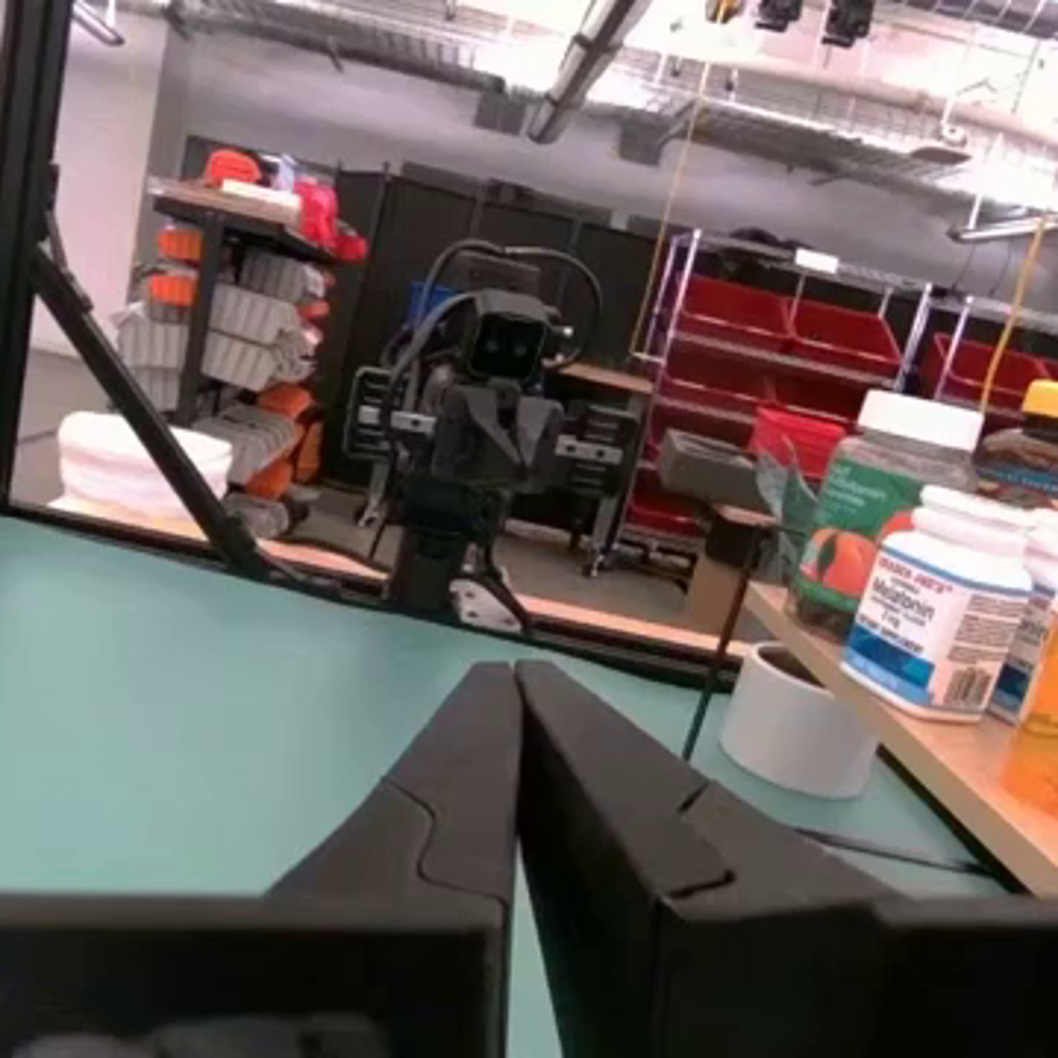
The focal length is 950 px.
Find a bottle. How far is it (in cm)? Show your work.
Pixel: (950, 586)
Opposite edges: (902, 710), (982, 502)
Span in the image = √((982 − 902)² + (710 − 502)²) = 223 px
Physical span ≈ 8.3 cm
Distance = focal length × physical span / span in the image = 950 × 8.3 / 223 = 35.4 cm
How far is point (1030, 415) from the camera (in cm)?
42.5
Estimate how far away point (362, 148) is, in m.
4.956
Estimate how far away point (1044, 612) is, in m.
0.366
